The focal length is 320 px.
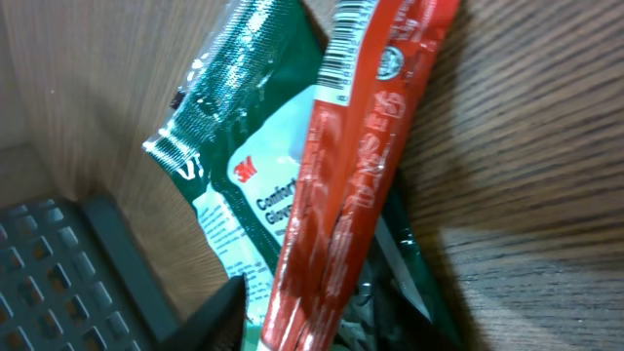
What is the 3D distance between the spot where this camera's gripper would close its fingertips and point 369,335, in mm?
34

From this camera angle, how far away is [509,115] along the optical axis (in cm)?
7.6

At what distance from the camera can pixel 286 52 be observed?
4.19 inches

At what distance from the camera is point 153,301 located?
0.349 meters

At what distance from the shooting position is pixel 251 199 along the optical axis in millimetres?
136

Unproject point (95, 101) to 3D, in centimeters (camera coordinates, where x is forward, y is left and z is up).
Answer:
(26.9, 18.3, 6.3)

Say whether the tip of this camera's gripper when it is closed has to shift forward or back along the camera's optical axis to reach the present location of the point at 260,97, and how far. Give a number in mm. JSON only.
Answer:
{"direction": "forward", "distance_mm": 23}

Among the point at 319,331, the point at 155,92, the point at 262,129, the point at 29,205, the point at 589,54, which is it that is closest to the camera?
the point at 589,54

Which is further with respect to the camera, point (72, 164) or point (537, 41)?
point (72, 164)

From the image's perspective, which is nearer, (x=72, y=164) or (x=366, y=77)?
(x=366, y=77)

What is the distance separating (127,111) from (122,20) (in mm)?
67

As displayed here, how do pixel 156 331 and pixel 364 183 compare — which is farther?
pixel 156 331

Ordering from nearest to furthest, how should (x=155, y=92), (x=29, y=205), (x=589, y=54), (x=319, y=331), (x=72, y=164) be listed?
1. (x=589, y=54)
2. (x=319, y=331)
3. (x=155, y=92)
4. (x=29, y=205)
5. (x=72, y=164)

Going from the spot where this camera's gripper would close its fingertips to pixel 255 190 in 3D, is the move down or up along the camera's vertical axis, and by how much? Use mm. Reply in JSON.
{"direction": "up", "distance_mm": 28}

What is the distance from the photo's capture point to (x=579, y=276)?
0.079 meters

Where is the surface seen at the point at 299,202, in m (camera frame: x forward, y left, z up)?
(0.089, 0.003, -0.008)

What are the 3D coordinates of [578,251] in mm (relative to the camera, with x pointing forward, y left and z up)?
(77, -66, -19)

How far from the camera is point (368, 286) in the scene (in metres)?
0.103

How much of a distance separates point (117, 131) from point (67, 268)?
163 millimetres

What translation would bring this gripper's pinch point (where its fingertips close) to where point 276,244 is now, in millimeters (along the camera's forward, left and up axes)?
(40, 14, 5)

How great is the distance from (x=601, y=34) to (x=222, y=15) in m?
0.118

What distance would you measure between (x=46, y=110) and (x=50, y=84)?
0.085m

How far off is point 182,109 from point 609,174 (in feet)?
0.512

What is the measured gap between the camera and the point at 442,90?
0.084 meters

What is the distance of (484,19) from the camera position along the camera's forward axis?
72 mm

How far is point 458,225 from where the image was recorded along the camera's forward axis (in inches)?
3.75
